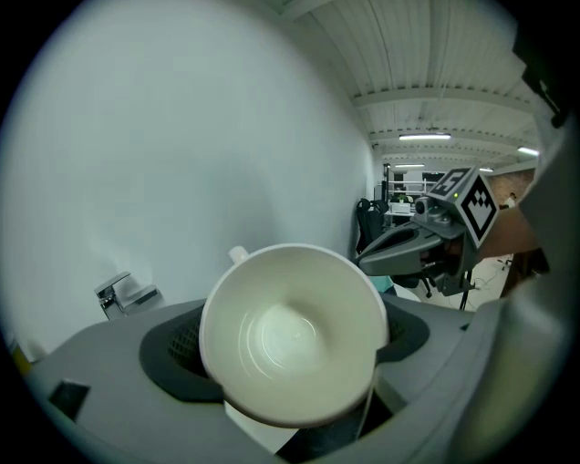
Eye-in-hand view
Say which is nearer to the lens: the spot at (399, 122) or the spot at (222, 136). Format: JSON
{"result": "spot at (222, 136)"}
I need to know which is nearer the camera, the spot at (238, 201) or the spot at (277, 208). Format: JSON
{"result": "spot at (238, 201)"}
Camera distance of the spot at (336, 203) (centimeters)? Format: JSON
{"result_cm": 118.0}
How far is it from the spot at (277, 208) over to the spot at (238, 201) (centimeters)? Format: JSON
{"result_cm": 20.1}
How far from the spot at (336, 203) is the spot at (323, 175) (centimeters)? Format: JSON
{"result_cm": 33.1}
